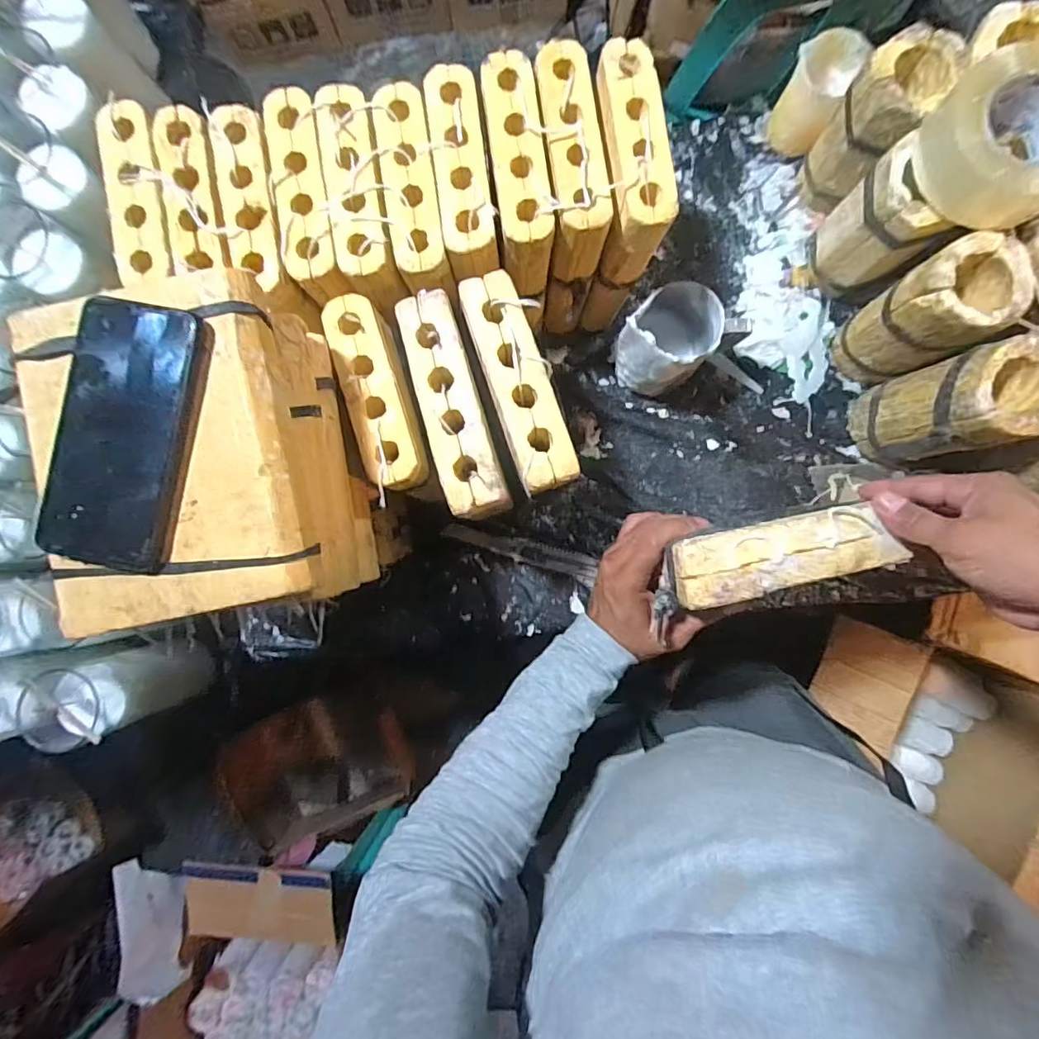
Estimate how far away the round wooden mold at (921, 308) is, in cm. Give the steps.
Edges: (831, 351), (1032, 270)
Physical span across the view ~ 22.7 cm
Apparent span = sqrt((1032 - 831)**2 + (351 - 270)**2) = 217 px
Focal length ~ 510 px
Depth = focal length * physical span / apparent span = 510 * 22.7 / 217 = 53.4 cm
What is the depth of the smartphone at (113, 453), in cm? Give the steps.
Edges: (149, 304), (97, 566)
Physical span across the view ~ 16.5 cm
Apparent span = sqrt((149 - 97)**2 + (566 - 304)**2) = 267 px
Depth = focal length * physical span / apparent span = 510 * 16.5 / 267 = 31.5 cm
